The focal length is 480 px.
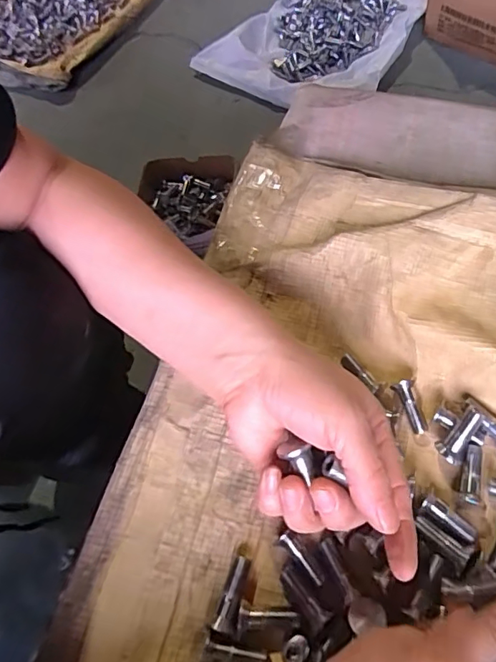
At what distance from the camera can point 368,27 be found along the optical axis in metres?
0.88

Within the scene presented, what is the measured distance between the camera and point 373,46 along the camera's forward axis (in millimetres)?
872

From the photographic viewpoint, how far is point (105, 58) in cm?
101.9

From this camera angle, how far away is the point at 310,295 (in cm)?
35.7

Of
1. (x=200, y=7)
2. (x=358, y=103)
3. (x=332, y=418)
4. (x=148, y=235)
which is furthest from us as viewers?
(x=200, y=7)

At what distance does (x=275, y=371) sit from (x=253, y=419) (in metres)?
0.03

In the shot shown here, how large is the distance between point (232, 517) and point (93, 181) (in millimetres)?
225

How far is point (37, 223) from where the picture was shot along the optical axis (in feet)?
1.01

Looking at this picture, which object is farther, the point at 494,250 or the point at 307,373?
the point at 494,250

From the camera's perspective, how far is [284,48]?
927 millimetres

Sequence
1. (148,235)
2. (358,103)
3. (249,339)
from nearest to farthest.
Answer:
(249,339)
(148,235)
(358,103)

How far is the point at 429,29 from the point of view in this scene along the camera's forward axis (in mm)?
840

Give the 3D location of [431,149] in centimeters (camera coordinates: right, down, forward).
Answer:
(16.7, -16.8, 39.6)

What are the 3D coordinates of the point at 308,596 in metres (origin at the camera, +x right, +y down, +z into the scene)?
(0.038, 0.142, 0.299)

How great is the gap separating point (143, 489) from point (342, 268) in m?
0.19

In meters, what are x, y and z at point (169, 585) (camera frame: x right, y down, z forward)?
(-0.038, 0.136, 0.317)

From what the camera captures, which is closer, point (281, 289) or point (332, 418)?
point (332, 418)

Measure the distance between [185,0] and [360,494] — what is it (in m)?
1.20

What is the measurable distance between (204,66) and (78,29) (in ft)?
1.19

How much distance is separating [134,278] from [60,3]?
3.921 ft

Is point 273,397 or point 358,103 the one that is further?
point 358,103

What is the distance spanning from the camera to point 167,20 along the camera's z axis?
3.392ft

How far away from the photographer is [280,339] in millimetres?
263
